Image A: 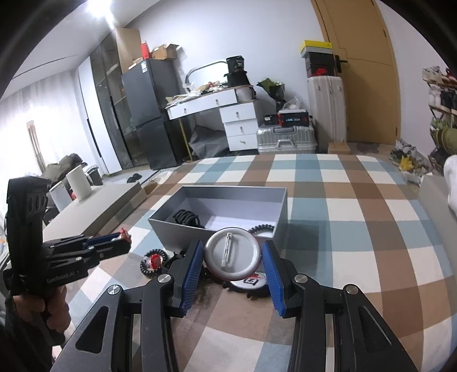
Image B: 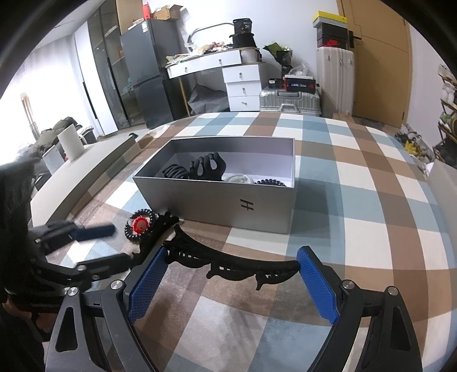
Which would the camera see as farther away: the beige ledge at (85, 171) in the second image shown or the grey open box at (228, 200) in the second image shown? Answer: The beige ledge
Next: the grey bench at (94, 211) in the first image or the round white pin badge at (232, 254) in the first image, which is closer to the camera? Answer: The round white pin badge
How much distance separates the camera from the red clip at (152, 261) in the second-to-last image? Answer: Approximately 226 mm
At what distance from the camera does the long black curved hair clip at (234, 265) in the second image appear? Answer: Approximately 104 mm
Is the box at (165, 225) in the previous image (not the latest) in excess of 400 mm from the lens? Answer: Nope
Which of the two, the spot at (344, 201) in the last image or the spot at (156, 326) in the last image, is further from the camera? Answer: The spot at (344, 201) in the last image
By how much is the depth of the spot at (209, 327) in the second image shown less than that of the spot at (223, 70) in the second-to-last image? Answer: 1493 mm
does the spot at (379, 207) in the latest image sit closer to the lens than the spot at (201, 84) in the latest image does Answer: Yep
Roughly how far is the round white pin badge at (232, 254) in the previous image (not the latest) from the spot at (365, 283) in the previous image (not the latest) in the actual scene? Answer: Approximately 170 mm
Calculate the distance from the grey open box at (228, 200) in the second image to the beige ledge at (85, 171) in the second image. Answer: Approximately 373 mm
